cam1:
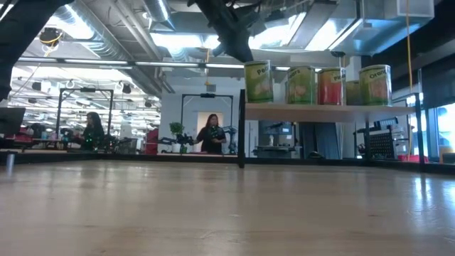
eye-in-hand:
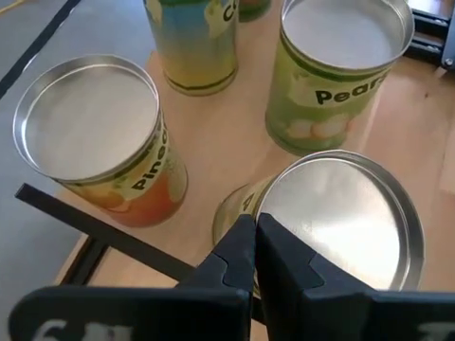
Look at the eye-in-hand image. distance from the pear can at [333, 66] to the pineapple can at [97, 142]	0.120 m
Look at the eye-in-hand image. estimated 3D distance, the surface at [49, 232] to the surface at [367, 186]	1.359 m
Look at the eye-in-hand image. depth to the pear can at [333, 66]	0.153 m
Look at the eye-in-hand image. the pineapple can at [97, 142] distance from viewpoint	0.140 m
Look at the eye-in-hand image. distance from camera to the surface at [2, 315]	1.092 m
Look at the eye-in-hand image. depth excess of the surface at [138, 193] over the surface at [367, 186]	0.039 m
